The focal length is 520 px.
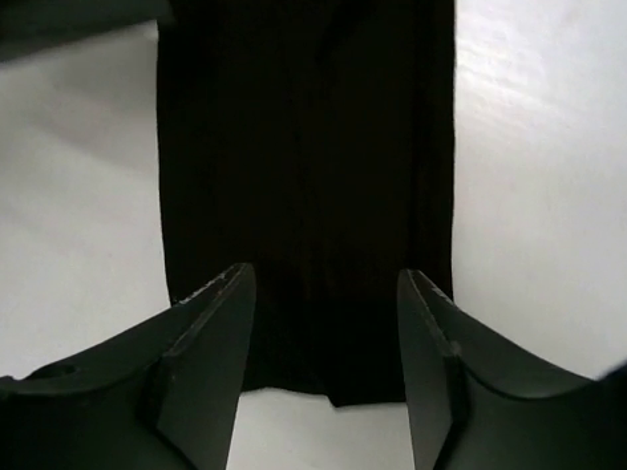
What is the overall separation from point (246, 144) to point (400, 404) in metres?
0.17

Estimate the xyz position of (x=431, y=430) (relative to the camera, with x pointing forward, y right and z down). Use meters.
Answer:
(0.093, 0.021, 0.035)

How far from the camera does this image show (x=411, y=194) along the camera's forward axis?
0.923 feet

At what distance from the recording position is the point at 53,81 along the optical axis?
32.5cm

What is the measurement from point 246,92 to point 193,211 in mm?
77

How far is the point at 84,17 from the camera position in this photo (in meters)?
0.23

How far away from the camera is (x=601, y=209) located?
25.9cm

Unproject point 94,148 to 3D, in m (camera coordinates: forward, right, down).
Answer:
(0.323, -0.133, -0.053)

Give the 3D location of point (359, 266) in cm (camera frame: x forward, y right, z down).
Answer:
(29.2, 2.6, 1.7)

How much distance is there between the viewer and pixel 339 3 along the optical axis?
0.920ft

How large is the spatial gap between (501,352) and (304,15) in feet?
0.81

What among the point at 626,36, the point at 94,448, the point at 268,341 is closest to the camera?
the point at 94,448

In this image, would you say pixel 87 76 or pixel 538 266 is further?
pixel 87 76

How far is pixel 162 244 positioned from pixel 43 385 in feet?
0.85

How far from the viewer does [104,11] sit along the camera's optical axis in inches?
9.05

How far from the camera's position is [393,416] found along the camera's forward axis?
29.6 centimetres

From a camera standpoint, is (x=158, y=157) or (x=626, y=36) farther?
(x=158, y=157)

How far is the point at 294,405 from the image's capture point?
0.31 metres

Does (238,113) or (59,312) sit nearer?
(238,113)

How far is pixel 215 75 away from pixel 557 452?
0.943ft

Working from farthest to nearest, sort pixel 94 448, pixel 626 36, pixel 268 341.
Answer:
pixel 268 341
pixel 626 36
pixel 94 448

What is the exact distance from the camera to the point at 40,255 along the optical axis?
1.117 ft

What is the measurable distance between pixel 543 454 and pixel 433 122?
9.58 inches
